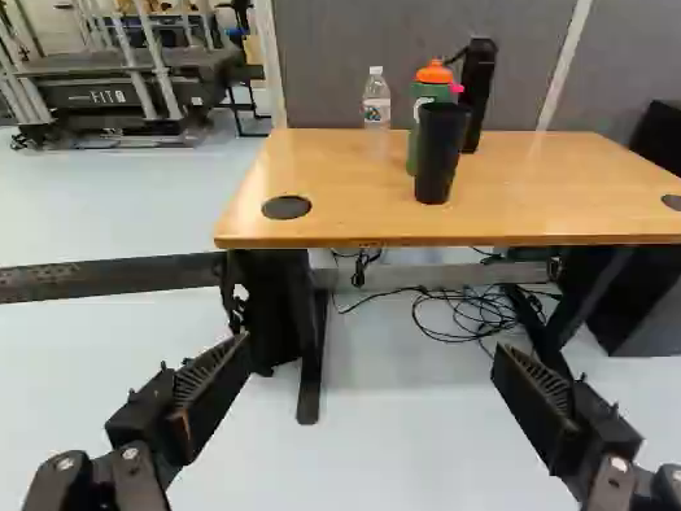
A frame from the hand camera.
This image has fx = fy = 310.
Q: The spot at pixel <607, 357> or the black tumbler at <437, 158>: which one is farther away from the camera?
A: spot at pixel <607, 357>
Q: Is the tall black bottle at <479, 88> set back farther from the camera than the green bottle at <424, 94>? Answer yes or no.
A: yes
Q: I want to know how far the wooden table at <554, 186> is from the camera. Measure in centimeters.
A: 66.7
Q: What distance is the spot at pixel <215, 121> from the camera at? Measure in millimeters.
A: 3657
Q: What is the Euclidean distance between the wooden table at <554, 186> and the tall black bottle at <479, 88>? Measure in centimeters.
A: 29.6
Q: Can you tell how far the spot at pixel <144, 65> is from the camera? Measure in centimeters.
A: 256.3
